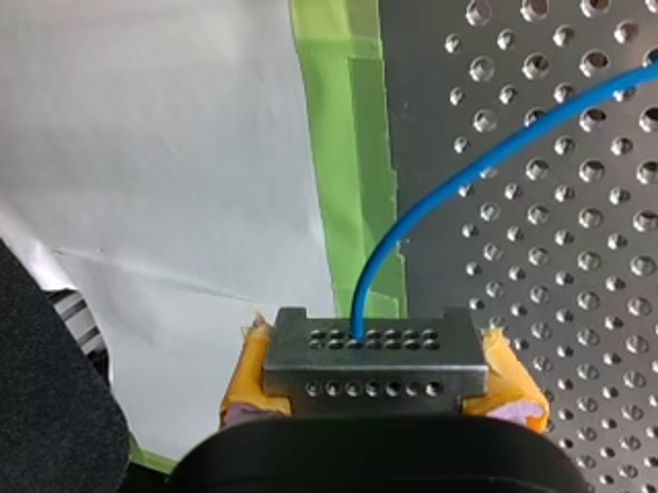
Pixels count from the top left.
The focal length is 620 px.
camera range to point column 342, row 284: 12.9 inches
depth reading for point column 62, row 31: 13.5 inches
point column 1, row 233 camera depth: 20.1 inches
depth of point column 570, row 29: 8.3 inches
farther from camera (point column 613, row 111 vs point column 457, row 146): Point column 457, row 146
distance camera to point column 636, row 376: 10.7 inches
